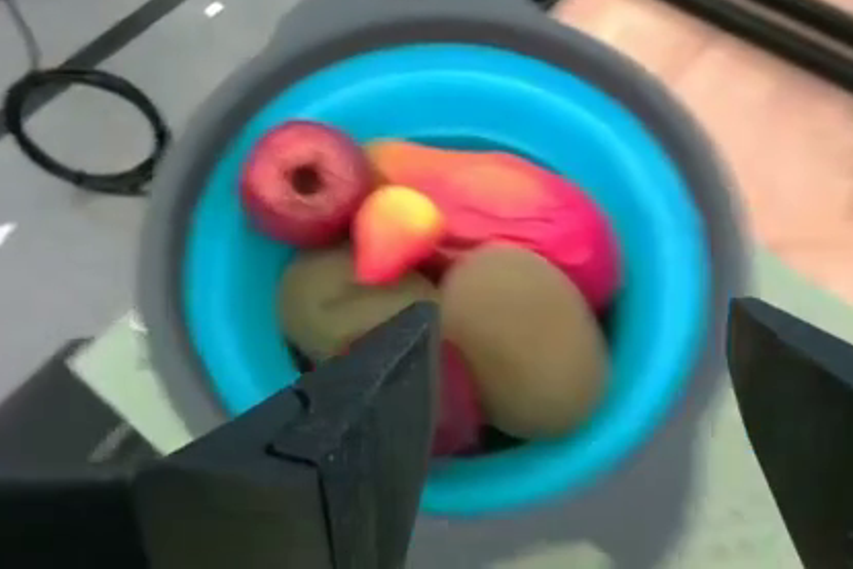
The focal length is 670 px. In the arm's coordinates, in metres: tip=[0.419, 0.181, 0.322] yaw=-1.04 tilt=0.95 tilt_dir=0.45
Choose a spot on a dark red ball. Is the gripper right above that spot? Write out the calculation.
Dark red ball: pixel (305, 181)
Where the gripper would land: (514, 471)
Error right in the image ≈ -0.074 m
Error up in the image ≈ 0.089 m
Image right, in the arm's axes = (cos(yaw), sin(yaw)) = (cos(-1.04), sin(-1.04)) = (0.506, -0.862)
Image up, in the arm's axes = (-sin(yaw), cos(yaw)) = (0.862, 0.506)
Move = error right · image right + error up · image up = -0.074 · (0.506, -0.862) + 0.089 · (0.862, 0.506) = (0.039, 0.109) m
Goal = tip + move = (0.419, 0.181) + (0.039, 0.109) = (0.458, 0.290) m
Distance to move = √(0.039² + 0.109²) = 0.116 m
Lined up (within 0.02 m)? 0.116 ≥ 0.02, so no
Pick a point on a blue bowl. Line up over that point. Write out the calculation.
Blue bowl: pixel (486, 97)
Where the gripper would land: (514, 471)
Error right in the image ≈ -0.012 m
Error up in the image ≈ 0.151 m
Image right, in the arm's axes = (cos(yaw), sin(yaw)) = (cos(-1.04), sin(-1.04)) = (0.506, -0.862)
Image up, in the arm's axes = (-sin(yaw), cos(yaw)) = (0.862, 0.506)
Move = error right · image right + error up · image up = -0.012 · (0.506, -0.862) + 0.151 · (0.862, 0.506) = (0.124, 0.087) m
Goal = tip + move = (0.419, 0.181) + (0.124, 0.087) = (0.543, 0.268) m
Distance to move = √(0.124² + 0.087²) = 0.151 m
Lined up already (within 0.02 m)? 0.151 ≥ 0.02, so no
